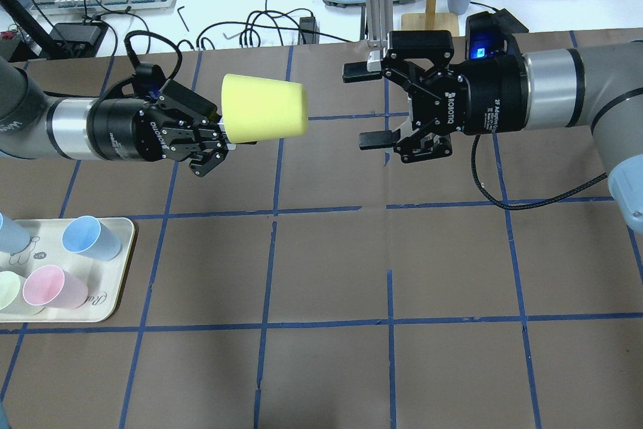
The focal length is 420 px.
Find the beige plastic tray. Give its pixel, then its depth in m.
(73, 269), 0.865 m
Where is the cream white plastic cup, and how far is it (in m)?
(9, 296), 0.773 m
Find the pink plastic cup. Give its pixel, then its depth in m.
(45, 285), 0.805 m
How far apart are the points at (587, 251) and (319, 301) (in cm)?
53.6
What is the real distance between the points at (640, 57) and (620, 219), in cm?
55.0
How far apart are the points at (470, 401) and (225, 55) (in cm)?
99.8
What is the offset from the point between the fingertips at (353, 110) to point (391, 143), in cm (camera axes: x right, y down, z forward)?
4.1, 3.1, 2.5
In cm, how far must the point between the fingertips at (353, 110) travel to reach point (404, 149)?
7.2
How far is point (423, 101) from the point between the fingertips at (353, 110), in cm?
7.8
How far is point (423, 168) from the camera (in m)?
0.916
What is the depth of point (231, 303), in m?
0.819
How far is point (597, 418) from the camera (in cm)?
70.2
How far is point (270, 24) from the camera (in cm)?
121.3
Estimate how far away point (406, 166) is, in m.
0.919
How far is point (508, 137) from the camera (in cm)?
94.0
